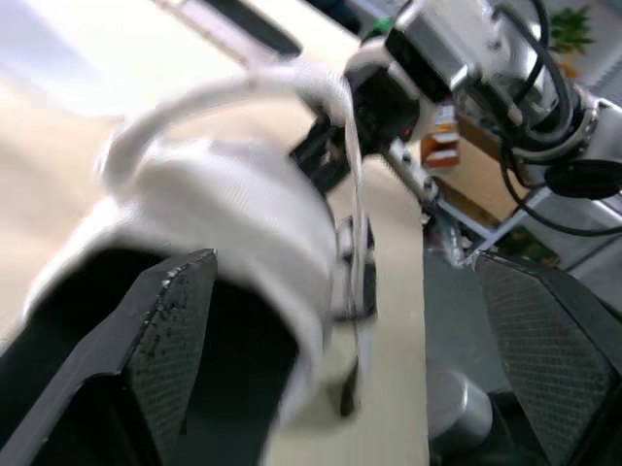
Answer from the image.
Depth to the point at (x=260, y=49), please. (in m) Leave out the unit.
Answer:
0.377
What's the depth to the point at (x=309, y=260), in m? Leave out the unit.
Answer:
0.135
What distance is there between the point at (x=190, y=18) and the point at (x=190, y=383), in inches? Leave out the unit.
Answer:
14.4
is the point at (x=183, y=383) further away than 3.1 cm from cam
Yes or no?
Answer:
Yes
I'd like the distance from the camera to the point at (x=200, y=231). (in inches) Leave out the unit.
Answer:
4.8
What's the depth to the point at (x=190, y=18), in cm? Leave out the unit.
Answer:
35.0
